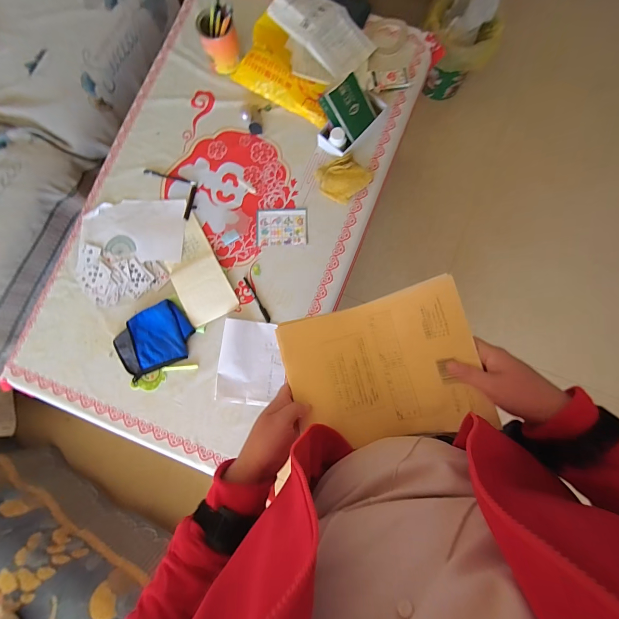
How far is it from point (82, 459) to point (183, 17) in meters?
1.521

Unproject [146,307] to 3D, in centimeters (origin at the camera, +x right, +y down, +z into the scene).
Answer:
(-42.8, -0.4, 81.4)

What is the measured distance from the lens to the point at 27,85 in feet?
3.363

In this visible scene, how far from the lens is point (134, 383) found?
786 mm

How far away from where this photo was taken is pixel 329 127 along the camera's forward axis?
2.643ft

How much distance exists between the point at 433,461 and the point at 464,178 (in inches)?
49.21

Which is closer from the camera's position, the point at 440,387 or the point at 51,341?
the point at 440,387

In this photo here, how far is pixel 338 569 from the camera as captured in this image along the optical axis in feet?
0.695

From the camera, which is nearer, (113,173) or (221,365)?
(221,365)

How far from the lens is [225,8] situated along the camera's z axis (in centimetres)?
77.0

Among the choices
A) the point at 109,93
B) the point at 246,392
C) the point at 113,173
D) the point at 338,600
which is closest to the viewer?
the point at 338,600

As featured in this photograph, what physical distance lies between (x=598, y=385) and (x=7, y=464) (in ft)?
7.845

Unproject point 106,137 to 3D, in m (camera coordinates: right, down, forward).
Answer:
(-0.702, -0.594, 1.071)

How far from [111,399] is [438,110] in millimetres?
1567

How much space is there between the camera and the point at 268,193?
0.840 m

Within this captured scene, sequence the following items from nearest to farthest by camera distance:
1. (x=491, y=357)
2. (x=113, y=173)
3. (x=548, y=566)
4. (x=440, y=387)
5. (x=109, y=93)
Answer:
1. (x=548, y=566)
2. (x=491, y=357)
3. (x=440, y=387)
4. (x=113, y=173)
5. (x=109, y=93)

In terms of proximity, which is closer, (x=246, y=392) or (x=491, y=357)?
(x=491, y=357)

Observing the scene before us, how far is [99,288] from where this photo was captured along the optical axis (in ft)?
2.695

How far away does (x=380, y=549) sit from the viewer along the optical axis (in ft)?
0.729

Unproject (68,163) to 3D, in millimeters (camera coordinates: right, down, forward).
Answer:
(-807, -488, 1037)

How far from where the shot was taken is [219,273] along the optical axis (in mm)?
810

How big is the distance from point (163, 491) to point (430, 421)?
1.194 meters

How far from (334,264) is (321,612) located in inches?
27.34
